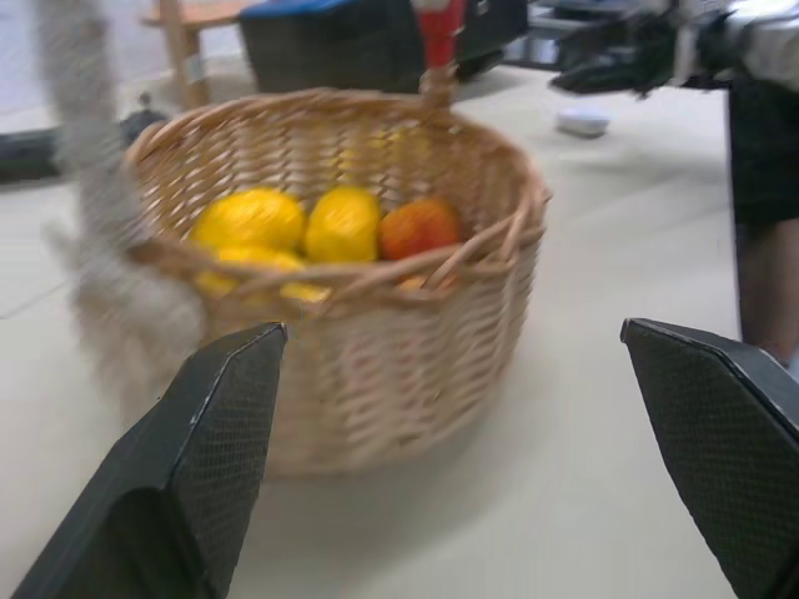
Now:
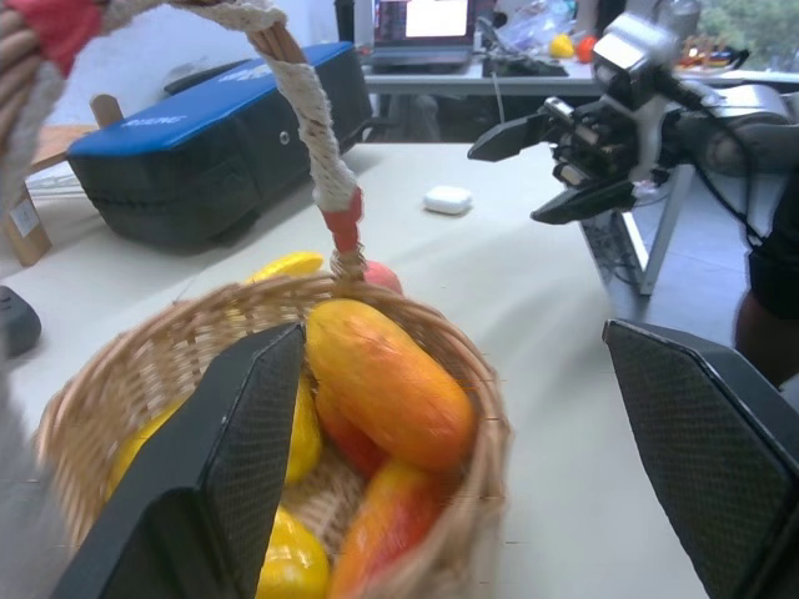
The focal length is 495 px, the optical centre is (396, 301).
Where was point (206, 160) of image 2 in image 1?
[350, 30]
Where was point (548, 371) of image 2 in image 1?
[633, 271]
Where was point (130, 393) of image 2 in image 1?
[223, 163]
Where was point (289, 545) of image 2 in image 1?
hidden
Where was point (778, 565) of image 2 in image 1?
on the gripper
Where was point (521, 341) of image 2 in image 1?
[614, 243]
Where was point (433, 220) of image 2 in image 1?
[565, 138]
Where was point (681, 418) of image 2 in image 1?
on the gripper
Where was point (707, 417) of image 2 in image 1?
on the gripper
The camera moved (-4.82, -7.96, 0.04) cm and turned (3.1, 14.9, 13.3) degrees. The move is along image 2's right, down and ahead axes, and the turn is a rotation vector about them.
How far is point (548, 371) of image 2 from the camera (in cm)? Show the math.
Match in image 1: (633, 271)
Lens distortion: small
Without the rotation = (633, 271) rotated by (-3.1, -14.9, -13.3) degrees = (481, 264)
Shift in y = 264 − 371 = -107 px
Pixels from centre = 264 − 301 = -37 px
Depth = (focal length × move down − pixels from centre × move ahead) / shift = (495 × (-7.96) − (-37) × 0.04) / (-107) = (-3940.2 − (-1.48)) / (-107) = -3938.72 / (-107) = 36.8 cm
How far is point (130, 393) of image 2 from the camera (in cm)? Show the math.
Match in image 1: (223, 163)
Lens distortion: small
Without the rotation = (223, 163) rotated by (-3.1, -14.9, -13.3) degrees = (35, 239)
Shift in y = 239 − 393 = -154 px
Pixels from centre = 239 − 301 = -62 px
Depth = (focal length × move down − pixels from centre × move ahead) / shift = (495 × (-7.96) − (-62) × 0.04) / (-154) = (-3940.2 − (-2.48)) / (-154) = -3937.72 / (-154) = 25.6 cm
